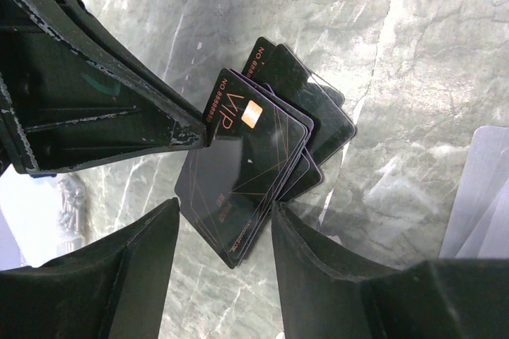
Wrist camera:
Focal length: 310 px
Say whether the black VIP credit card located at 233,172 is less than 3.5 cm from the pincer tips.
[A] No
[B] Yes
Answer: [B]
